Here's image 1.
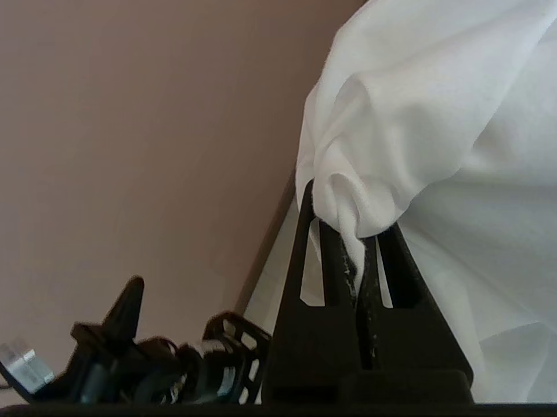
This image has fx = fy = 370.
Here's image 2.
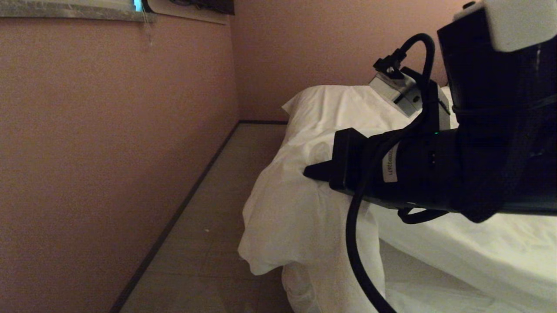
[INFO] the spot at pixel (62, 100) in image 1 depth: 27.4 in.
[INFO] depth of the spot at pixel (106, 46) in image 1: 27.9 in.
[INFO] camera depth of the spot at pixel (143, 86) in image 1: 30.5 in.
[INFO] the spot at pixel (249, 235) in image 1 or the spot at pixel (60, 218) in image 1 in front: The spot at pixel (60, 218) in image 1.
